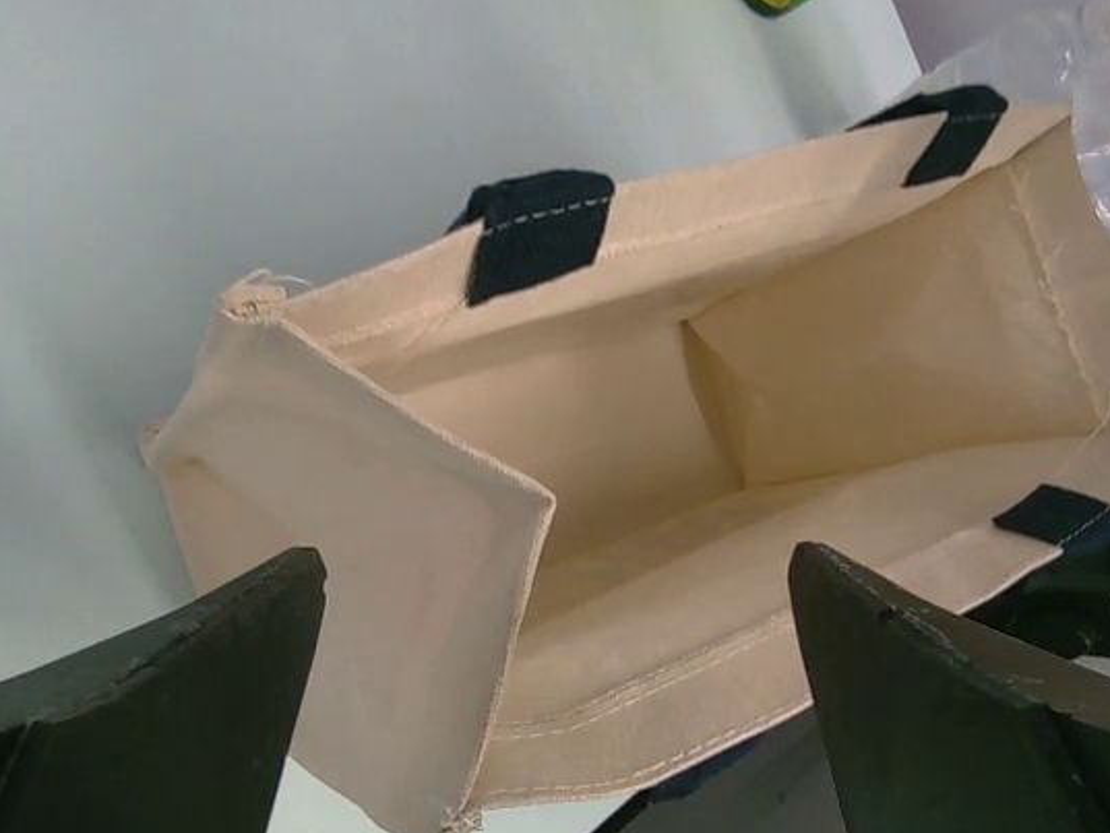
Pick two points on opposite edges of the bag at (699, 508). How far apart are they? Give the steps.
Actual span ≈ 14.7 cm
Edge pixels: (566, 172), (783, 719)
Span in the image = √((783 − 566)² + (719 − 172)²) = 588 px
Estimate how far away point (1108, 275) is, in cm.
32.5
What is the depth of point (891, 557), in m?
0.265
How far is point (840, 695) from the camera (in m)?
0.122
